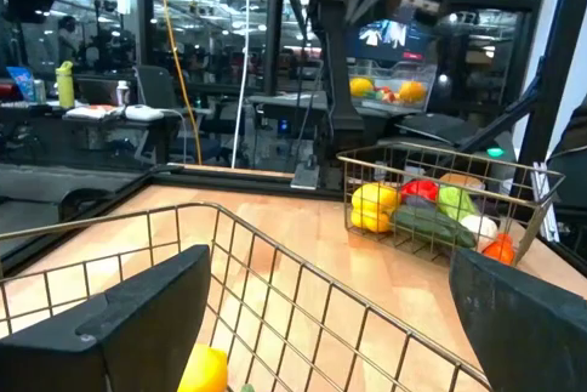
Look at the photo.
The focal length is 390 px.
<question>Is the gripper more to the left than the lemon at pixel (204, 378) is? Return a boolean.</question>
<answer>false</answer>
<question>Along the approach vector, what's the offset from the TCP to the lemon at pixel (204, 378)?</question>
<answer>About 11.6 centimetres, forward only.</answer>
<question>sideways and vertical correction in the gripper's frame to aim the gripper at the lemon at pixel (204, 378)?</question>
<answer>Move 7.6 centimetres left and 16.0 centimetres down.</answer>
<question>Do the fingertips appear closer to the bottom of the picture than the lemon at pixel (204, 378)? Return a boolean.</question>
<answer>False.</answer>
